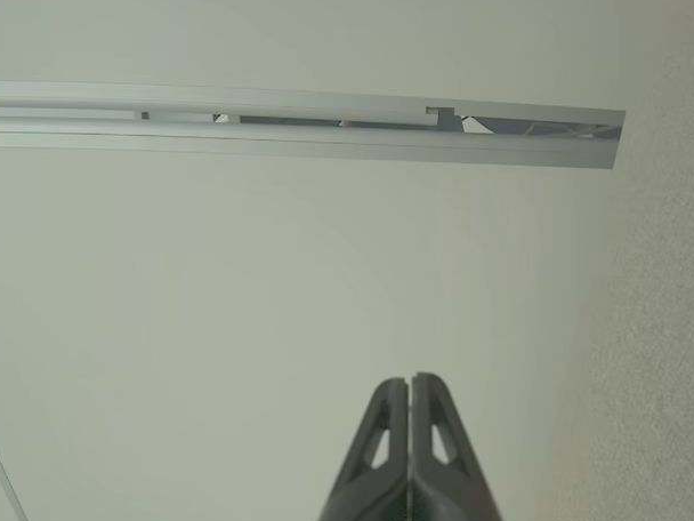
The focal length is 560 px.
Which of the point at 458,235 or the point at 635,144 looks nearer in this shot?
the point at 635,144

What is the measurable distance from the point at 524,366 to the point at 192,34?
2.024 feet

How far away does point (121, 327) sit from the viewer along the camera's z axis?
0.875 meters

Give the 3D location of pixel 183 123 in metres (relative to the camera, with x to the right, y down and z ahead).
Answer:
(-0.205, -0.168, 0.758)

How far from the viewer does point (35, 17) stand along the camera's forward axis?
73.5cm

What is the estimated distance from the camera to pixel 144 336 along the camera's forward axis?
34.52 inches

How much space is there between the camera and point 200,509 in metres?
0.988

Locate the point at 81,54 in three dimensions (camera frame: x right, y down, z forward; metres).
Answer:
(-0.318, -0.244, 0.745)

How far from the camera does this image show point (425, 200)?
75.4 centimetres

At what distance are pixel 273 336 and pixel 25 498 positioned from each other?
60.4 centimetres

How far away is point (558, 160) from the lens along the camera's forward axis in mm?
713

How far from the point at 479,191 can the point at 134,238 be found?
0.479 metres

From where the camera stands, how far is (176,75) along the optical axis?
741mm

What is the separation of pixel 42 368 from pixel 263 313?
379mm

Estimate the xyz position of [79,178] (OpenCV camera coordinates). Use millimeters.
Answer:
(-355, -104, 802)

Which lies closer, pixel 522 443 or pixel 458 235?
pixel 458 235

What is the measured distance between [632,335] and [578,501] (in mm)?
135

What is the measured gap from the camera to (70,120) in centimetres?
77.2

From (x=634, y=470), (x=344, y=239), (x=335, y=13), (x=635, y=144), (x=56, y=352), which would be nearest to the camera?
(x=634, y=470)

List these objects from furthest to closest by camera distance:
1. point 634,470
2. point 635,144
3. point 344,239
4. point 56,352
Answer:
point 56,352 → point 344,239 → point 635,144 → point 634,470

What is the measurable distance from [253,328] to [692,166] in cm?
68.2

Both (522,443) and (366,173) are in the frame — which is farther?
(522,443)

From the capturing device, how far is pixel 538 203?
0.733m
